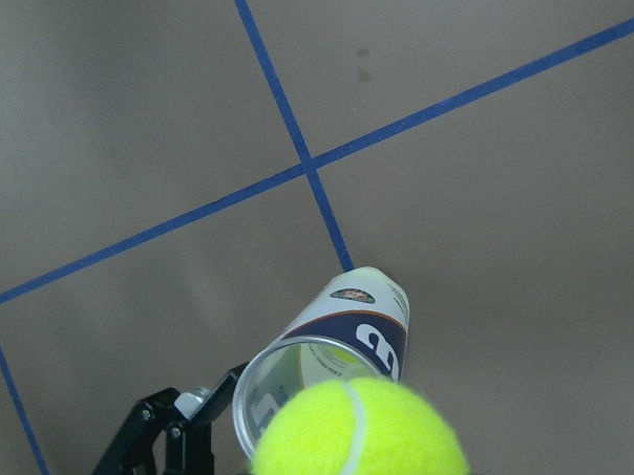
Work out how far the surface at [244, 353] is from the camera's viewpoint. (Unit: millimeters) Just the number.
Answer:
459
Tell me how far into the scene the surface at [467, 292] sits, measured from the camera. (Unit: millimeters) Just the number.
Answer:
401
Of the surface at [542, 22] and the surface at [15, 104], which sits deeper in the scene?
Answer:
surface at [15, 104]
